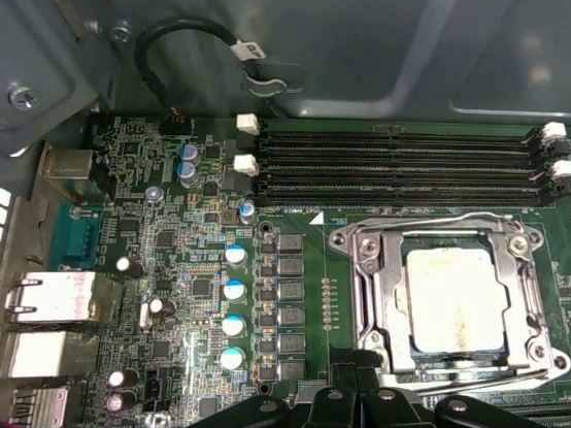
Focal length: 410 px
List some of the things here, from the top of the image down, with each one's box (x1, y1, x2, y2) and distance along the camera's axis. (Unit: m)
1. black cable: [134, 17, 286, 114], 0.145 m
2. silver screw: [110, 20, 132, 43], 0.147 m
3. silver screw: [8, 86, 41, 111], 0.119 m
4. black memory slot: [260, 132, 529, 153], 0.196 m
5. blue silver capacitor: [179, 143, 201, 166], 0.184 m
6. black memory slot: [260, 147, 543, 169], 0.194 m
7. blue silver capacitor: [176, 162, 200, 189], 0.180 m
8. black memory slot: [262, 167, 547, 188], 0.192 m
9. silver screw: [144, 186, 164, 204], 0.183 m
10. blue silver capacitor: [238, 200, 256, 225], 0.178 m
11. silver screw: [509, 236, 528, 255], 0.189 m
12. silver screw: [448, 400, 468, 413], 0.108 m
13. silver screw: [260, 402, 277, 413], 0.104 m

